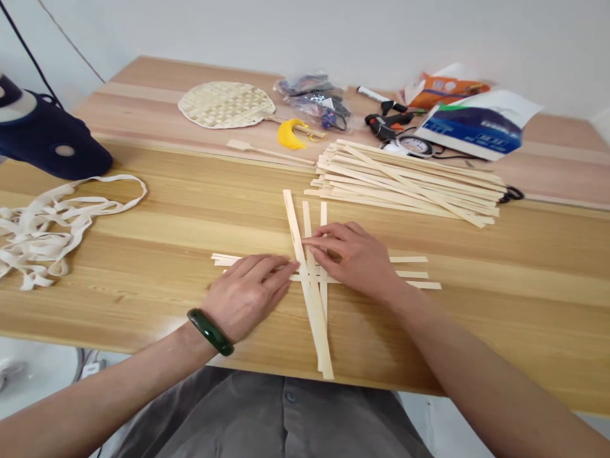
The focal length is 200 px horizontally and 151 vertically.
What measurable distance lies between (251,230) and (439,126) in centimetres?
46.1

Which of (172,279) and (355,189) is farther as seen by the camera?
(355,189)

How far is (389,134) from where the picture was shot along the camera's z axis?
43.2cm

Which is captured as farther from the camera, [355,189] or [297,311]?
[355,189]

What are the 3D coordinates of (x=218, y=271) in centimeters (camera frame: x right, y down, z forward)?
(-11.8, 7.7, 26.4)

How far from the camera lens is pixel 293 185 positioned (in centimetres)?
35.7

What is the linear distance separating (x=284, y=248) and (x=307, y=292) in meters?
0.086

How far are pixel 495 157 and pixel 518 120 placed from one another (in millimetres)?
85

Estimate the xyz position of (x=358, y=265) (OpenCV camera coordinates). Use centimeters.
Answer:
(5.8, 5.3, 22.7)

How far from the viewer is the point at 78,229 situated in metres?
0.256

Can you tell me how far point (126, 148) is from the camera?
0.342 metres

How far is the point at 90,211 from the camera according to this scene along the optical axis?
269 millimetres

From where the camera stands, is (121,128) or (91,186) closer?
(91,186)

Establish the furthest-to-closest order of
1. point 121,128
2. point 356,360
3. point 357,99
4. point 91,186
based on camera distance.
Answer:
point 357,99 → point 121,128 → point 91,186 → point 356,360

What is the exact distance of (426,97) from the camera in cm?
48.9

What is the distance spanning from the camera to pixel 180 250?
0.270 m

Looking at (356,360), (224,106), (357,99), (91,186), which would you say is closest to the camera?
(356,360)

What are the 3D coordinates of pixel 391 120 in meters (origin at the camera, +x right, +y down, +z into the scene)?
(0.187, -0.314, 0.462)

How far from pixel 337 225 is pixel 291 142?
0.267 meters

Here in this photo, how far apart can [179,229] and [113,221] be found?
0.102 m

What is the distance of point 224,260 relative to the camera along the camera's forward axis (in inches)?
10.55

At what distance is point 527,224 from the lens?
407mm

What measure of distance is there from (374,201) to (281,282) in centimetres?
24.3
